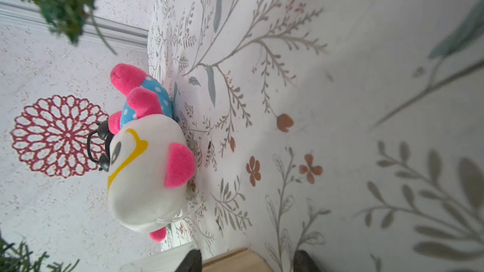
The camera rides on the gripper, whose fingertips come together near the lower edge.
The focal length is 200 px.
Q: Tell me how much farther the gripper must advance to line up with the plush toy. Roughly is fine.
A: 10 cm
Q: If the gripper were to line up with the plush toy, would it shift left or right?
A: Left
